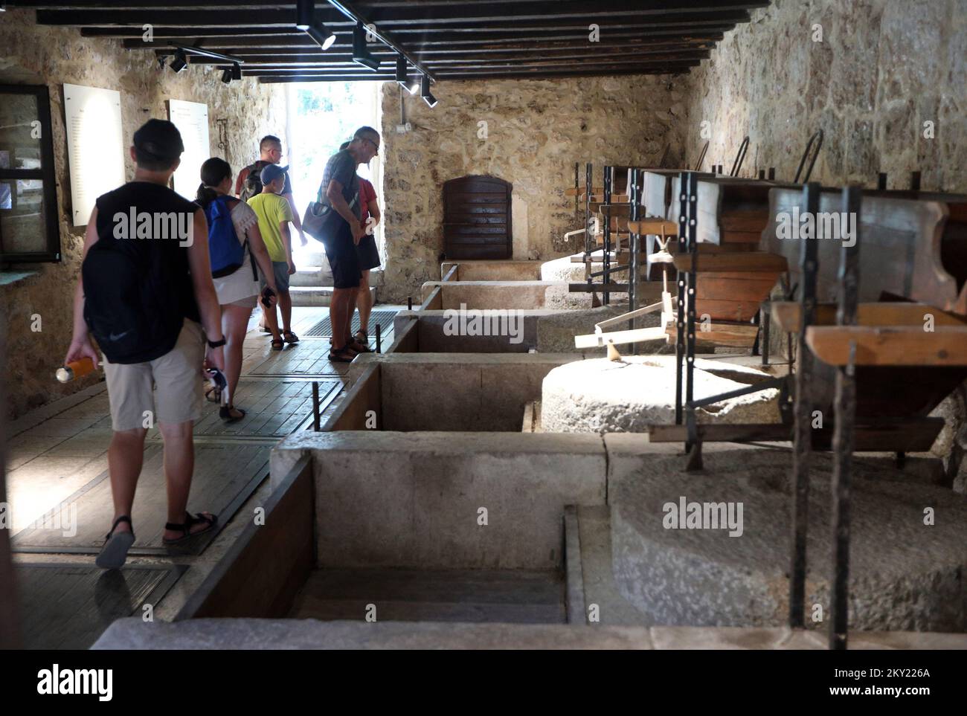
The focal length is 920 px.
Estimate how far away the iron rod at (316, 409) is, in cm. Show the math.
Edges: (315, 381), (317, 431)
Actual span ≈ 21.2 cm
Apparent span = √((317 - 315)² + (431 - 381)²) = 50 px
Distance from the camera = focal length · actual span / apparent span = 920 · 21.2 / 50 = 390.1 cm
